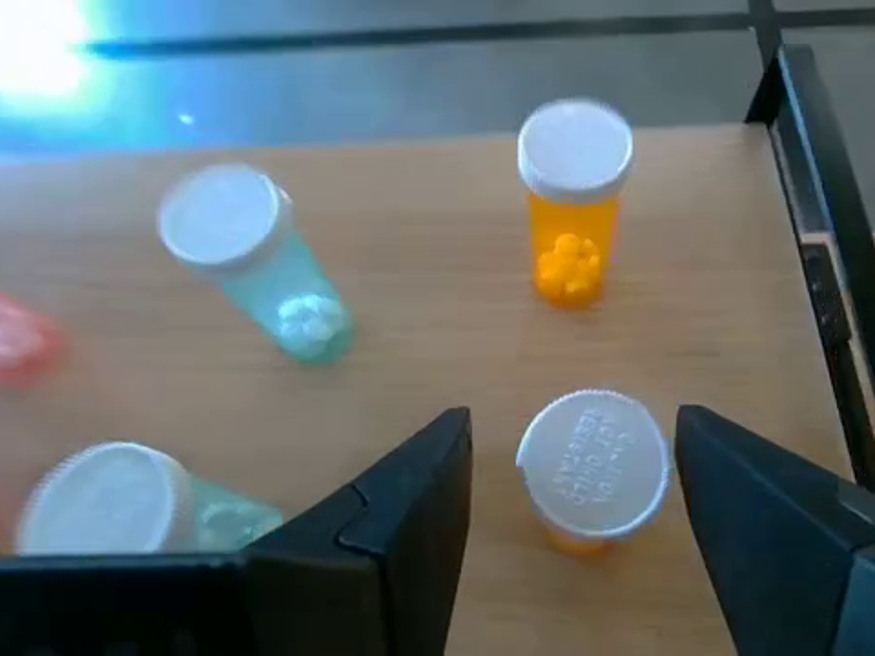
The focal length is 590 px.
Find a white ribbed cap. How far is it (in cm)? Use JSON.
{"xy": [108, 507], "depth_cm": 10.4}
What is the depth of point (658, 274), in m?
0.19
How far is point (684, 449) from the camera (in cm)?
10.3
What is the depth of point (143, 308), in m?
0.19
